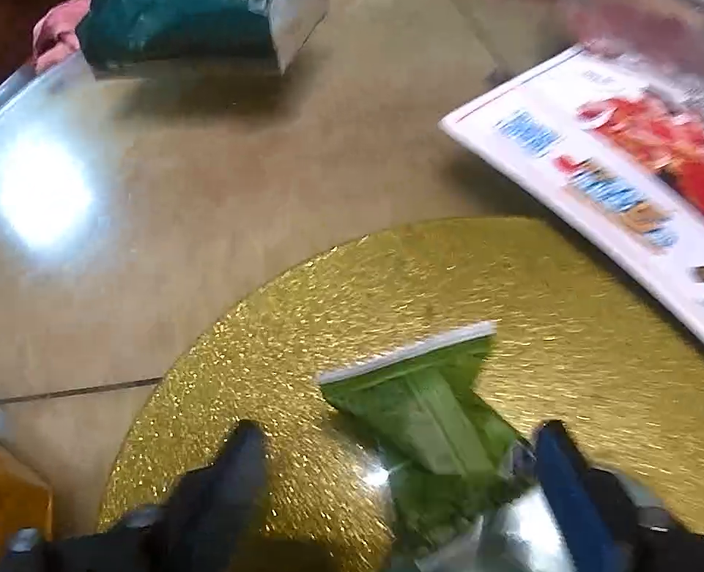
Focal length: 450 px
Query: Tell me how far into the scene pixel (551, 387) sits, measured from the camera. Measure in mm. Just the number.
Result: 143
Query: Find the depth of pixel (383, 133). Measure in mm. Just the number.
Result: 239
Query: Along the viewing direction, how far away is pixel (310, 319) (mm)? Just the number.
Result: 164
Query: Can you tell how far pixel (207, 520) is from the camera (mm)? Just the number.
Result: 79
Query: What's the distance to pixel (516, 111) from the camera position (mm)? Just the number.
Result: 203
